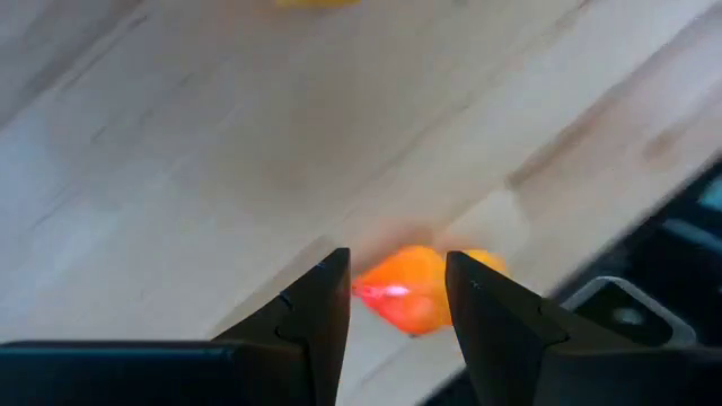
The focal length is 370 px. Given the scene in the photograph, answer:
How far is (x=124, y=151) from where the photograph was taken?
9.6cm

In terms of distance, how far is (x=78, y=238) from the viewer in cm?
10.2

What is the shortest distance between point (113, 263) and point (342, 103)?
0.084 m

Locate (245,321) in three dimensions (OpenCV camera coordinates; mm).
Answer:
(-21, 20, 64)

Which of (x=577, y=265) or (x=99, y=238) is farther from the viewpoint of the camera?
(x=577, y=265)

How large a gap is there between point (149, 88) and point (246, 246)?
2.16 inches

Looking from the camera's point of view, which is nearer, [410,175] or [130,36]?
[130,36]

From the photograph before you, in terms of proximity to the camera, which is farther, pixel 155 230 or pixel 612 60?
pixel 612 60

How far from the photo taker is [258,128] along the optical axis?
0.345ft

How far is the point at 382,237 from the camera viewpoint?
0.140 m

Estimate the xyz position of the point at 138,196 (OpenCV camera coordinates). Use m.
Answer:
(-0.063, -0.003, 0.102)

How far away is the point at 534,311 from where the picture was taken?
0.067 m

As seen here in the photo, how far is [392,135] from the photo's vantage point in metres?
0.121

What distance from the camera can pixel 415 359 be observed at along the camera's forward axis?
18.6cm

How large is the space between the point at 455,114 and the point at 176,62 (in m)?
0.086

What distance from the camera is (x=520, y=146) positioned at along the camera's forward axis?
0.472 ft

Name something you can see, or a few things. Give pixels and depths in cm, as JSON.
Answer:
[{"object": "orange fruit", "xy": [412, 296], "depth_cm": 12.9}]

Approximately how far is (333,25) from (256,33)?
0.81 inches
